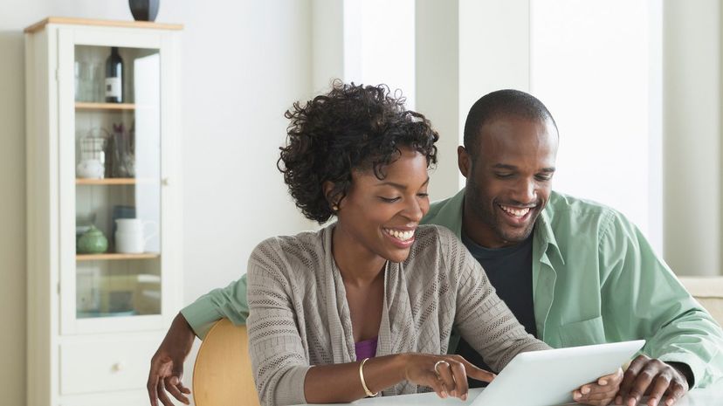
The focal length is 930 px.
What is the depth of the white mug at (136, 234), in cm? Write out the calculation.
Edge pixels: (114, 236), (157, 236)
Physical span ≈ 18.0 cm
Apparent span = 157 - 114 = 43 px
Depth = focal length · physical span / apparent span = 930 · 18.0 / 43 = 389.3 cm
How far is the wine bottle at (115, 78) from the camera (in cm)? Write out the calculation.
Edge pixels: (113, 47), (114, 102)
Physical span ≈ 23.1 cm
Apparent span = √((114 - 113)² + (102 - 47)²) = 55 px
Depth = focal length · physical span / apparent span = 930 · 23.1 / 55 = 390.6 cm
